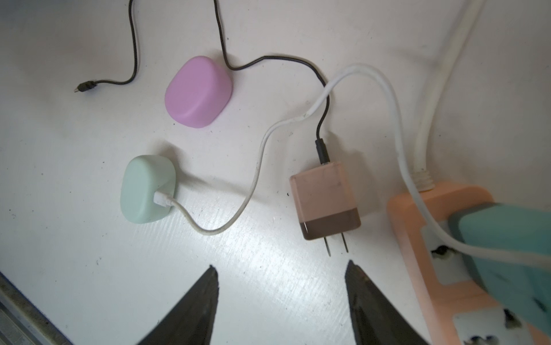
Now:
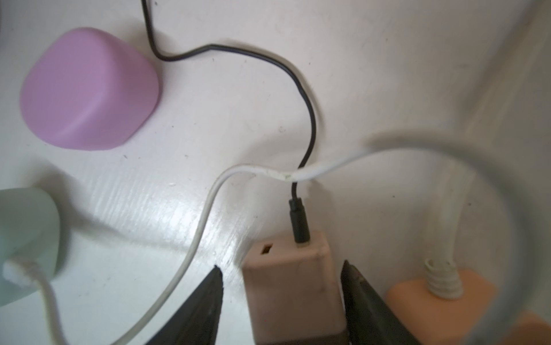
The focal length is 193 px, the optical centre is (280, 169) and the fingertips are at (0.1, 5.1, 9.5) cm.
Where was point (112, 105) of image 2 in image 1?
[211, 96]
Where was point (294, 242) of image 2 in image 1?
[320, 164]
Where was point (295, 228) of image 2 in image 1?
[320, 154]
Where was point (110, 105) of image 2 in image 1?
[210, 96]
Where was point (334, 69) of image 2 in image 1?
[339, 61]
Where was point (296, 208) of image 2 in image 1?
[320, 143]
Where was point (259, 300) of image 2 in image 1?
[301, 195]
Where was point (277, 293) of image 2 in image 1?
[311, 189]
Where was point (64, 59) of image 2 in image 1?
[188, 74]
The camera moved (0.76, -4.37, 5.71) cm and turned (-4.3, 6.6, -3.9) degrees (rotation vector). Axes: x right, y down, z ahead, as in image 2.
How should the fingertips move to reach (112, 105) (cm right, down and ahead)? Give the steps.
Match in image 1: (211, 96)
Lens distortion: small
With the camera's turn undone = (211, 96) rotated by (4.3, -6.6, 3.9) degrees = (188, 69)
Shift in x = 188 - 112 = 76 px
Pixels from centre = 188 - 280 = -92 px
Depth = (focal length * move right - pixels from centre * move ahead) / shift = (193 * 0.76 - (-92) * 5.71) / 76 = (146.68 - (-525.32)) / 76 = 672 / 76 = 8.8 cm
Right of the camera ~ -7.7 cm
Down from the camera ~ -2.7 cm
Offset = (right, down, depth) - fingertips = (-7.7, -2.7, 8.8) - (0.1, 5.1, 9.5) = (-7.8, -7.8, -0.7) cm
Would the fingertips close on that exact spot? no
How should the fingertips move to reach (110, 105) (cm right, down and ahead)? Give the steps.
Match in image 1: (210, 96)
Lens distortion: small
With the camera's turn undone = (210, 96) rotated by (4.3, -6.6, 3.9) degrees = (187, 69)
Shift in x = 187 - 110 = 77 px
Pixels from centre = 187 - 280 = -93 px
Depth = (focal length * move right - pixels from centre * move ahead) / shift = (193 * 0.76 - (-93) * 5.71) / 77 = (146.68 - (-531.03)) / 77 = 677.71 / 77 = 8.8 cm
Right of the camera ~ -7.8 cm
Down from the camera ~ -2.7 cm
Offset = (right, down, depth) - fingertips = (-7.8, -2.7, 8.8) - (0.1, 5.1, 9.5) = (-7.9, -7.8, -0.7) cm
Would the fingertips close on that exact spot? no
